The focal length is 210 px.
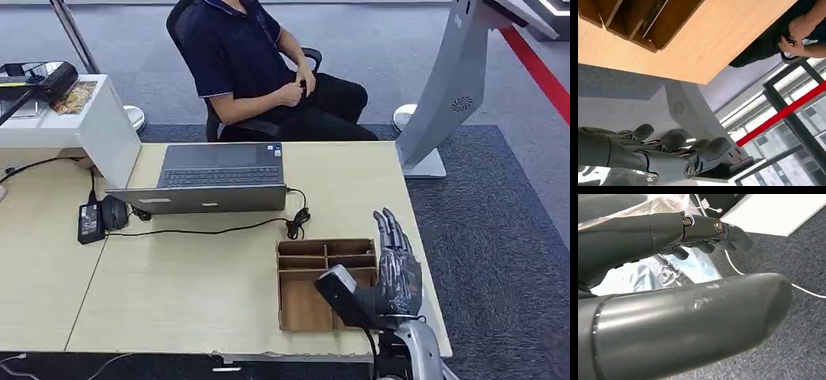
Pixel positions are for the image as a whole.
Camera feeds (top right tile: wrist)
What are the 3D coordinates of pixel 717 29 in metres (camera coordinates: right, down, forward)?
(0.034, -0.141, 0.458)

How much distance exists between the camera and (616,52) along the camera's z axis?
367 millimetres

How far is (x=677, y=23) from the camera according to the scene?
20.1cm

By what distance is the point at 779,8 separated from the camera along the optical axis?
1.675 ft

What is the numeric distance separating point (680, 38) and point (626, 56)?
0.118 meters

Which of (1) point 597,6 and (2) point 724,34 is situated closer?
(1) point 597,6

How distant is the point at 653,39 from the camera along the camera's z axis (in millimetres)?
221

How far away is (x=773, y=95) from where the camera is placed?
3.014m

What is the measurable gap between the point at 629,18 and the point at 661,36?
0.124 feet

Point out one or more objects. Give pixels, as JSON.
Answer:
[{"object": "card", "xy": [660, 0]}]

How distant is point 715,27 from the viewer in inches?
17.69

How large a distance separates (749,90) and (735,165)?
1955mm

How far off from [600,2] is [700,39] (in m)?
0.281

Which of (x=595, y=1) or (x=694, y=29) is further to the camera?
(x=694, y=29)

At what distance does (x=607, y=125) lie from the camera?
2195 mm

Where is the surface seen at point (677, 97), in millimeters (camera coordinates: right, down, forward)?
(-171, 31, 1389)

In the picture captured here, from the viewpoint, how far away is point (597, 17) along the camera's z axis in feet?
0.620

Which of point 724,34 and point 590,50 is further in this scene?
point 724,34
